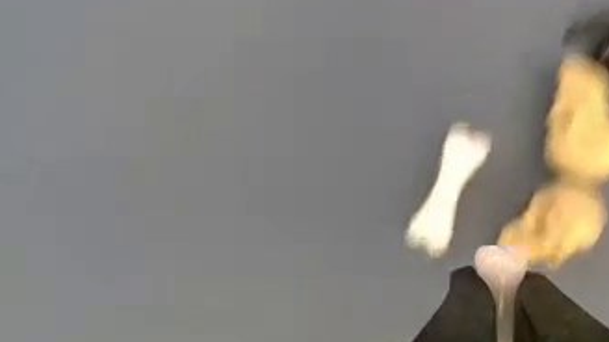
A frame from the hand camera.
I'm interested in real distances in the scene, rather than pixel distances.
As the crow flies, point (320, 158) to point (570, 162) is 5 centimeters.
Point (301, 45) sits 12 centimeters from the camera.
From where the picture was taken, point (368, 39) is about 12 centimeters away.
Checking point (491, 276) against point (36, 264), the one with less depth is point (491, 276).
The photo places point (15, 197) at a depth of 13 centimeters.
